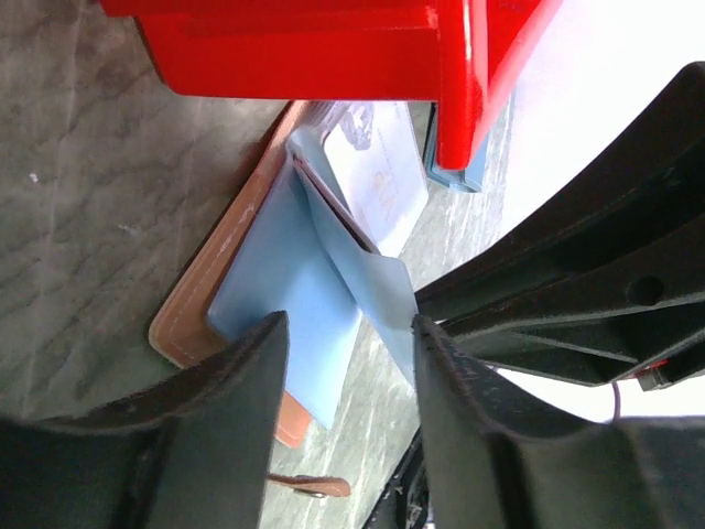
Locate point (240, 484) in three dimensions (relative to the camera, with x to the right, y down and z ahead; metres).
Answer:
(-0.023, 0.045, 0.097)

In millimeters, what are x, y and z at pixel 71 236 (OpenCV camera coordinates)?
(-60, -6, 104)

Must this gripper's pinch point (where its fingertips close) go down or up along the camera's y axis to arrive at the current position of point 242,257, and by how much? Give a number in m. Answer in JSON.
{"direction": "up", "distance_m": 0.021}

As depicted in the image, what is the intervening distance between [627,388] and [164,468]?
2.351 ft

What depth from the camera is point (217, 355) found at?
4.14 inches

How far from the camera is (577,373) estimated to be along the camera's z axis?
174 mm

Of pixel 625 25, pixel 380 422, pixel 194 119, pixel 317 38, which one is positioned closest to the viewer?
pixel 317 38

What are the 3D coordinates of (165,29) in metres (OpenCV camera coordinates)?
(-0.040, -0.050, 0.102)

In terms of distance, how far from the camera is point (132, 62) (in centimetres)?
10.9

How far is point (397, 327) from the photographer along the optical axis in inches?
6.48

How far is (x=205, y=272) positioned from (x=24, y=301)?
49 millimetres

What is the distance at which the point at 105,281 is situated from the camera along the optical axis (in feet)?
0.369

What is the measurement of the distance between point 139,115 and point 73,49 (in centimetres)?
1.9

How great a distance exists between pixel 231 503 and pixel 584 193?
12.8 centimetres

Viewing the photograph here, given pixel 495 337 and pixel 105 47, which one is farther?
pixel 495 337

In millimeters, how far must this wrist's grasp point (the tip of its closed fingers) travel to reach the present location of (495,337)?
51

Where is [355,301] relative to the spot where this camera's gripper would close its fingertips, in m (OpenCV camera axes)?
(0.002, -0.002, 0.063)

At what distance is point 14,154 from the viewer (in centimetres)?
9.1

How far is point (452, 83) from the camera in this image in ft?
0.253

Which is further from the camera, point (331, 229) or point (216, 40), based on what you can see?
point (331, 229)

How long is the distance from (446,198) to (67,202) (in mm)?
284

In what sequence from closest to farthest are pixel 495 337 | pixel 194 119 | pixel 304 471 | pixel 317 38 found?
pixel 317 38 < pixel 194 119 < pixel 495 337 < pixel 304 471

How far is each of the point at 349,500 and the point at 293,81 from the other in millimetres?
254

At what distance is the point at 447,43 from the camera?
7.4cm

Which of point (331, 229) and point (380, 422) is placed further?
point (380, 422)

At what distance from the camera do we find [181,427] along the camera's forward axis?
0.067 m

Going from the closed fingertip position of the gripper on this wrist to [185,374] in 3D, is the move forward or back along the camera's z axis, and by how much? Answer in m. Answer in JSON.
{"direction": "back", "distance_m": 0.054}
